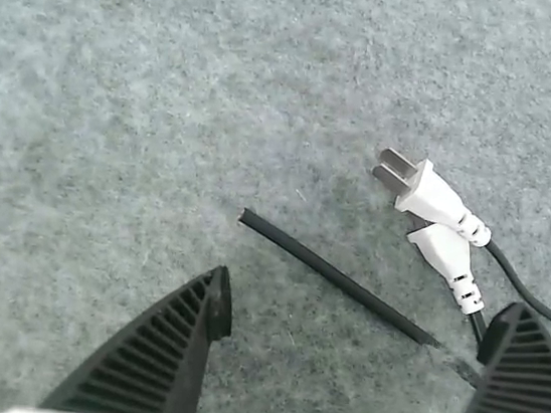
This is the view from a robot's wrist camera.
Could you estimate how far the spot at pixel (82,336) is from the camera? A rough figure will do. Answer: ~14 cm
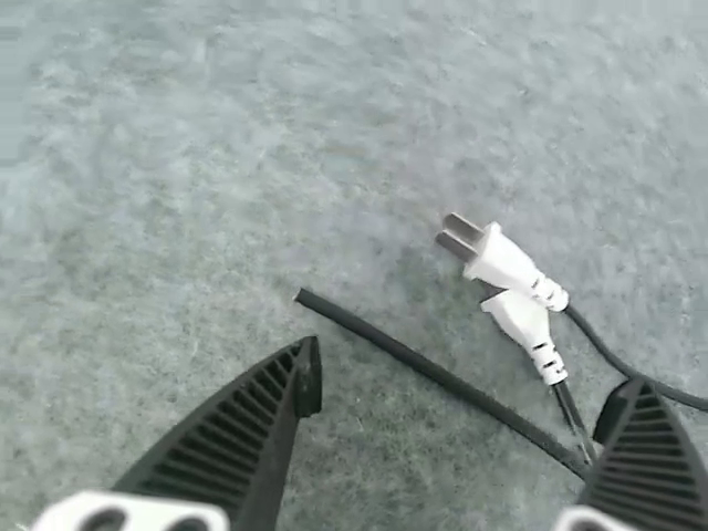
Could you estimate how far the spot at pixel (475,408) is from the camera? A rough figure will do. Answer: ~17 cm
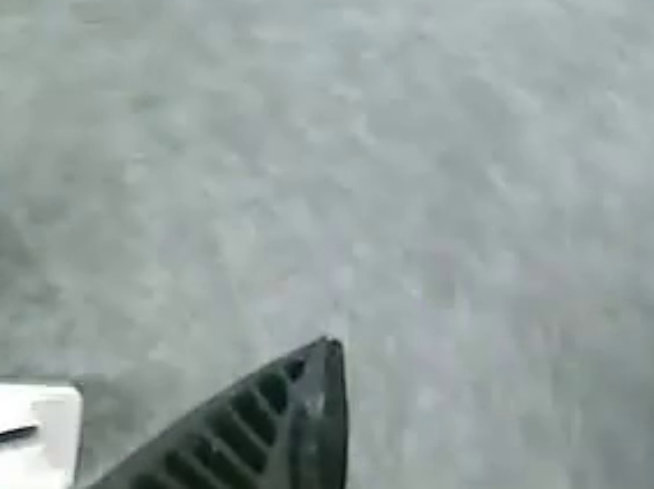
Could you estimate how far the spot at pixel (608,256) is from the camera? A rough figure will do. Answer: ~38 cm
